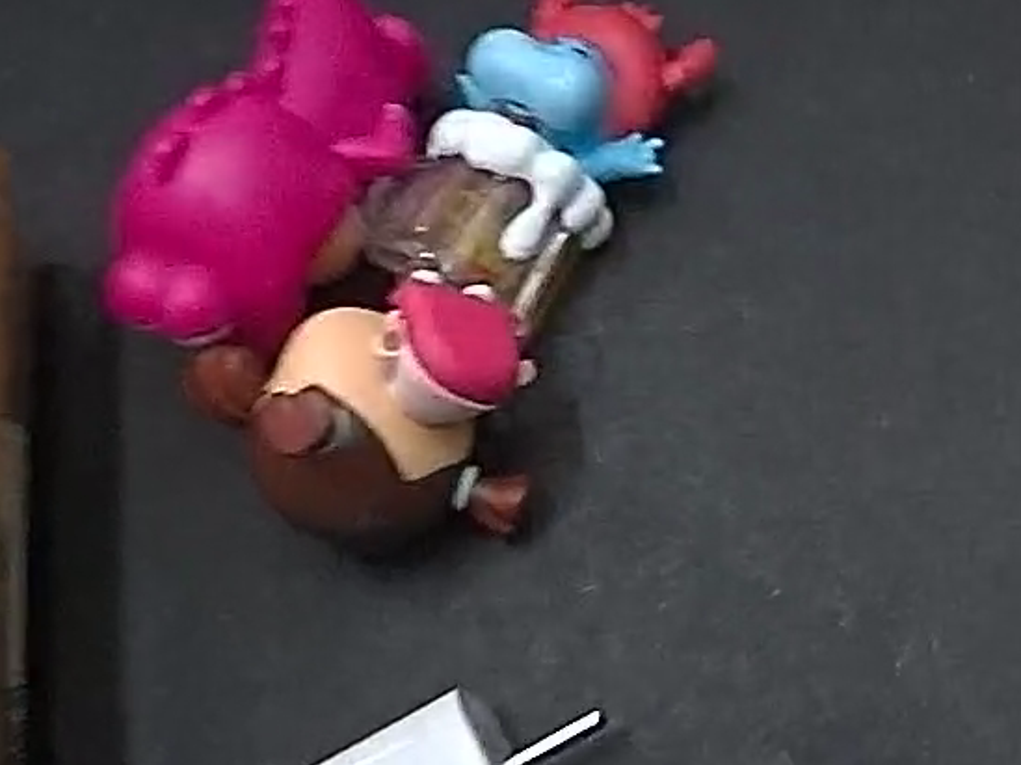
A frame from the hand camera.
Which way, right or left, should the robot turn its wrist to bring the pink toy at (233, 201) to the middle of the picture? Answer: Left.
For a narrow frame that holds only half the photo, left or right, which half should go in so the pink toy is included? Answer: Left.
